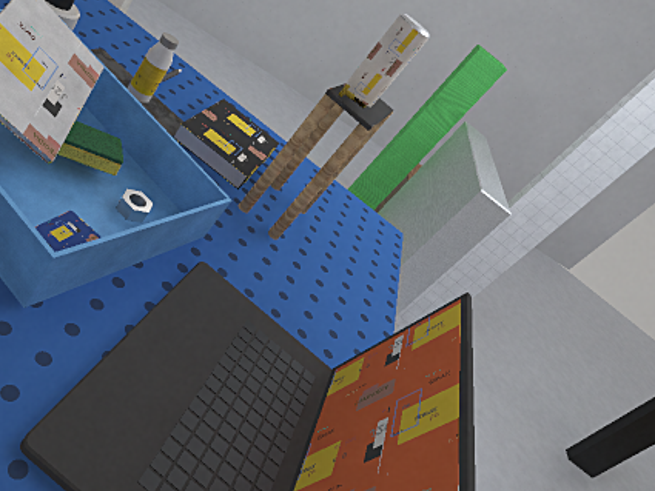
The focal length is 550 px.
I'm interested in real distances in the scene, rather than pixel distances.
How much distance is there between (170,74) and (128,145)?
1.069ft

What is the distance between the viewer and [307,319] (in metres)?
0.805

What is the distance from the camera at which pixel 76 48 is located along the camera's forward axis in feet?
2.282

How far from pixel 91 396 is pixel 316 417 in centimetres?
26.8

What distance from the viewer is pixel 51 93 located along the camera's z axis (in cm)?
63.3

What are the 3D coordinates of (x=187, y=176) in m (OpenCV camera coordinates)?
(-0.198, -0.098, 0.757)

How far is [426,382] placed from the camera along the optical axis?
555 mm

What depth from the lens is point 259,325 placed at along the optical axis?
27.79 inches

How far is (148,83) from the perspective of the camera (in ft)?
2.966

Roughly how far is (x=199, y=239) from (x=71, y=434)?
358 mm

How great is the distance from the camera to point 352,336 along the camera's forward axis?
2.790 ft

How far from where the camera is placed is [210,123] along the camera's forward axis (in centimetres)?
96.6

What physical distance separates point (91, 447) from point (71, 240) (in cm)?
24.5

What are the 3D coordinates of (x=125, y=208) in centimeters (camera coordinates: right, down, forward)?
(-25.8, -4.7, 68.2)

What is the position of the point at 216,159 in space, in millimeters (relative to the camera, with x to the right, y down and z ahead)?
(-189, -146, 916)

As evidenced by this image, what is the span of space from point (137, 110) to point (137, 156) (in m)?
0.067

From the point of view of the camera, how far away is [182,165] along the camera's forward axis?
75.5cm
